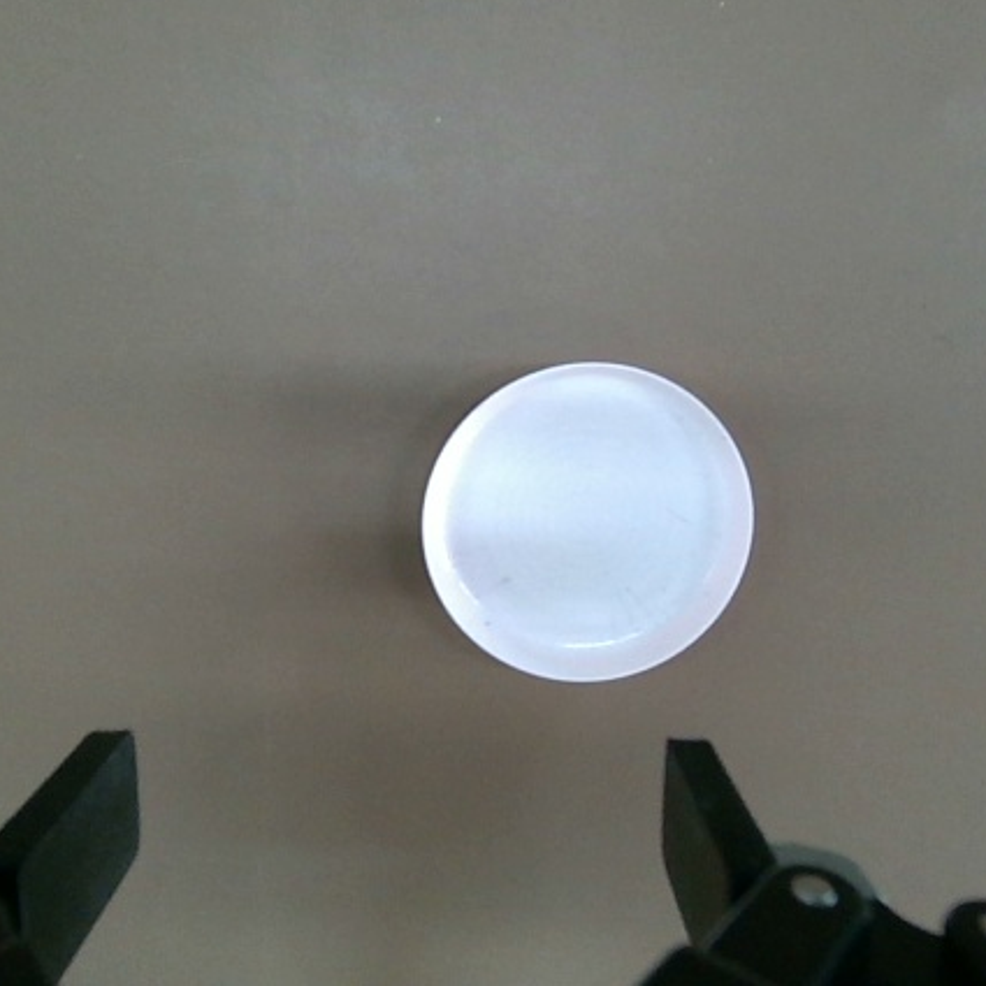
### Is the white plate at (x=588, y=520) small enough across to fit a 45 cm opening?
yes

### distance camera the white plate at (x=588, y=520)
51.9 cm.

